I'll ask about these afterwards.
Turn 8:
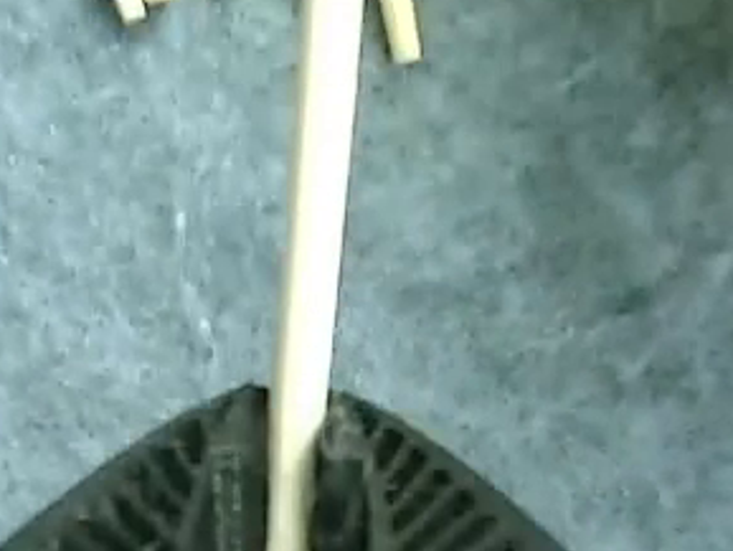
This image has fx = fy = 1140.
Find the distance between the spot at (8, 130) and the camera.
about 18.2 centimeters
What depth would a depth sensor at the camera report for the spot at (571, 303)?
about 18.7 centimeters
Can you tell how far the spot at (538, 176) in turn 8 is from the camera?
about 18.5 centimeters
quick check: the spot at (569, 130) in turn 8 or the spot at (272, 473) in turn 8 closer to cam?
the spot at (272, 473) in turn 8
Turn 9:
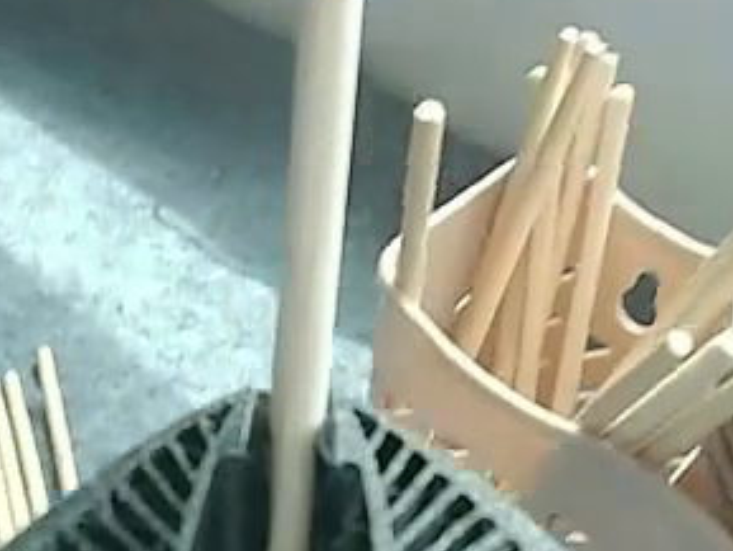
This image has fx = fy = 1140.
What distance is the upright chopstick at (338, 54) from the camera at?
about 11.3 centimeters
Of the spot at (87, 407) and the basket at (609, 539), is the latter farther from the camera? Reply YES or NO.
NO
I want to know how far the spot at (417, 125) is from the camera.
about 22.2 centimeters
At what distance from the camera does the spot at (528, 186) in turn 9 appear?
about 27.5 centimeters
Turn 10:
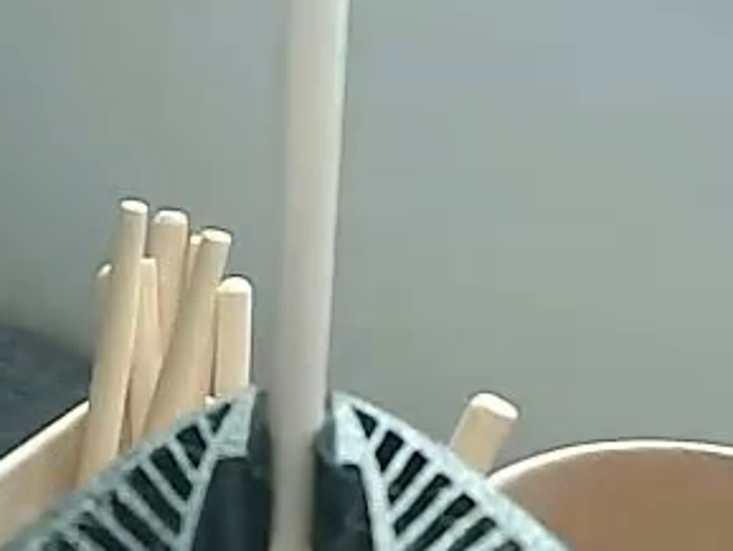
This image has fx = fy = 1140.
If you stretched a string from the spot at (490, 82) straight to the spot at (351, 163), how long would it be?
about 6.5 centimeters
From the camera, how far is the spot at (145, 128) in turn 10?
about 45.0 centimeters
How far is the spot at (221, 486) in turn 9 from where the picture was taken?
about 11.7 centimeters
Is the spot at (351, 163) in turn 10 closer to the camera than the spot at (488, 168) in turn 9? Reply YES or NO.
YES
